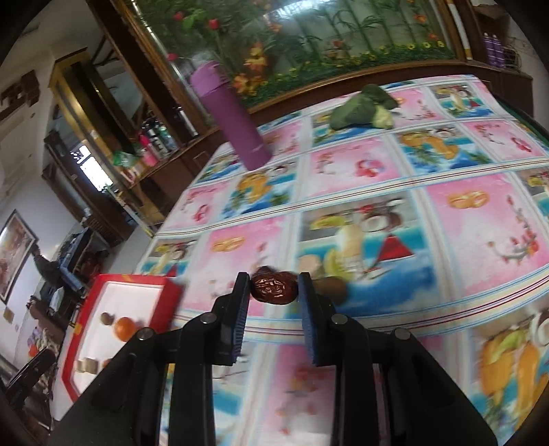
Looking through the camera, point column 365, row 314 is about 0.13 m away.
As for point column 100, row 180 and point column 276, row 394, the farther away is point column 100, row 180.
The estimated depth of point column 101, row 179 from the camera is 3.05 m.
